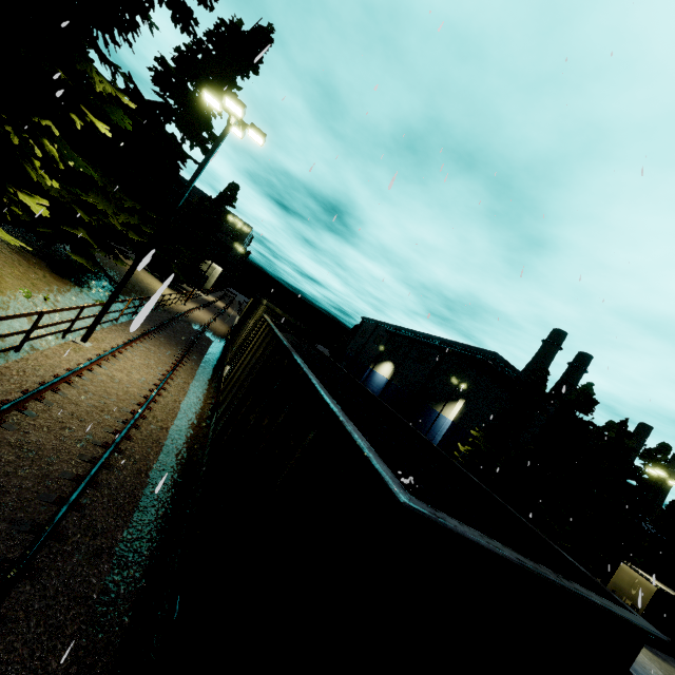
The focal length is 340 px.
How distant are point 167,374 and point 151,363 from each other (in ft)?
4.27

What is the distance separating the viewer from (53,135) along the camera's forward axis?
9992mm

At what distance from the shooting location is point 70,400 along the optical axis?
855 cm

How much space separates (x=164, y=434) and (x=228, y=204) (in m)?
38.3

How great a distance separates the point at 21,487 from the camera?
5629mm

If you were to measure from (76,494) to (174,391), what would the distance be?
733 cm

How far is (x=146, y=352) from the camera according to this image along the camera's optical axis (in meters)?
14.9

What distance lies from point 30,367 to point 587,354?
237 feet

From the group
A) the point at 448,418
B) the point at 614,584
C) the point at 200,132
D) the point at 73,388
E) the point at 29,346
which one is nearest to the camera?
the point at 73,388

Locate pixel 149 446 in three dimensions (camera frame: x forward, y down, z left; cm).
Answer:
(885, 286, 494)

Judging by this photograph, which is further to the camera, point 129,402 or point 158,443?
point 129,402

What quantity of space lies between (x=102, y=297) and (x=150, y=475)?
13021 mm

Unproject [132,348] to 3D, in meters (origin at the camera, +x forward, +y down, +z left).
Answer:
(14.34, 0.47, 8.71)

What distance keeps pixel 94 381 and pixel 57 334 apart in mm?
3162

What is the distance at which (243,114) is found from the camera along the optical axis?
11602mm

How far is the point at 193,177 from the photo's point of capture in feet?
40.0

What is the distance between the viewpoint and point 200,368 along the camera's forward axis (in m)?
17.9

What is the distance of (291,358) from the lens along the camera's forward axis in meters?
6.11

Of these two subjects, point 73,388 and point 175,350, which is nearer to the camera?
point 73,388

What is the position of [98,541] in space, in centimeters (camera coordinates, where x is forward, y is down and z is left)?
(562, 340, 398)

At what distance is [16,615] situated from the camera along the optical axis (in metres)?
4.07

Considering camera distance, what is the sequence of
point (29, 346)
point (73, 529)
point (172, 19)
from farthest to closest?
point (172, 19)
point (29, 346)
point (73, 529)

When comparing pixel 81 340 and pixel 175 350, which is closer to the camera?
pixel 81 340
